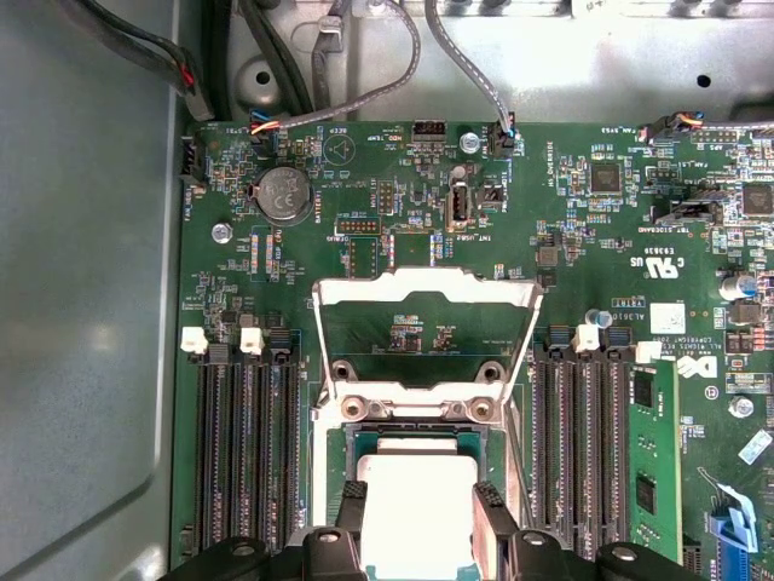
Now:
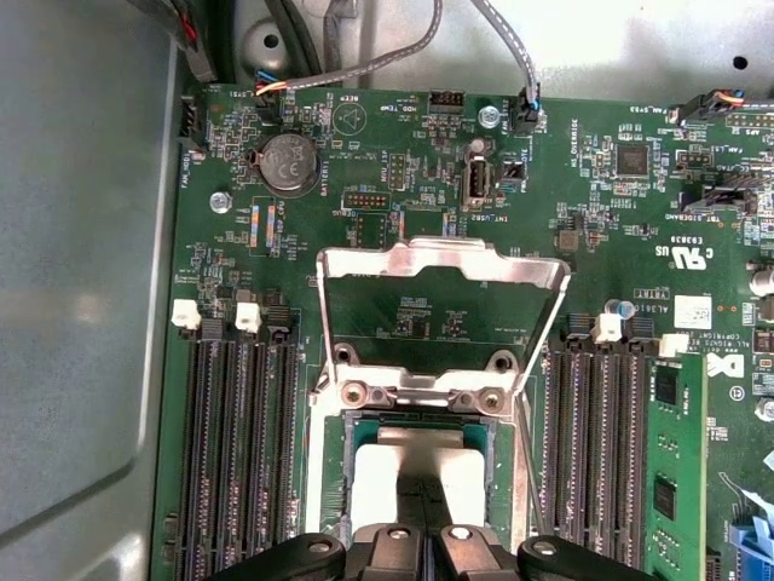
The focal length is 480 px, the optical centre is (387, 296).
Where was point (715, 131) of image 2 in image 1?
[681, 148]
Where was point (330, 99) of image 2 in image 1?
[320, 132]
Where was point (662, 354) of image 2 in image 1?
[638, 360]
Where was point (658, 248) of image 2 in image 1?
[633, 259]
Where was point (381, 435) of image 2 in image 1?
[380, 445]
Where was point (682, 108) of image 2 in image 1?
[650, 127]
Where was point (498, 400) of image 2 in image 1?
[488, 408]
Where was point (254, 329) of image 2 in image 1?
[258, 352]
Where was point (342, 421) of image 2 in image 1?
[343, 434]
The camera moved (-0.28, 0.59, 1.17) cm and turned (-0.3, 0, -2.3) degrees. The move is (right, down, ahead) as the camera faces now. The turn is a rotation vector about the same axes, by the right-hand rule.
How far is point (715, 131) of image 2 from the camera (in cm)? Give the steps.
Match in image 1: (681, 148)
Lens distortion: small
With the camera's turn undone = (681, 148) rotated by (0.3, 0, 2.3) degrees = (687, 157)
Disparity in x = 687 - 715 = -28 px
Pixels from centre = 687 - 387 = 300 px
Depth = (focal length * move right - pixels from centre * move ahead) / disparity = (480 * (-0.28) - 300 * 1.17) / (-28) = (-134.4 - 351) / (-28) = -485.4 / (-28) = 17.3 cm
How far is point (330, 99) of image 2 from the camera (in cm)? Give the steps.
Match in image 1: (320, 132)
Lens distortion: small
With the camera's turn undone = (320, 132) rotated by (0.3, 0, 2.3) degrees = (327, 127)
Disparity in y = 127 - 99 = 28 px
Pixels from centre = 127 - 296 = -169 px
Depth = (focal length * move down - pixels from centre * move ahead) / disparity = (480 * 0.59 - (-169) * 1.17) / 28 = (283.2 - (-197.73)) / 28 = 480.93 / 28 = 17.2 cm
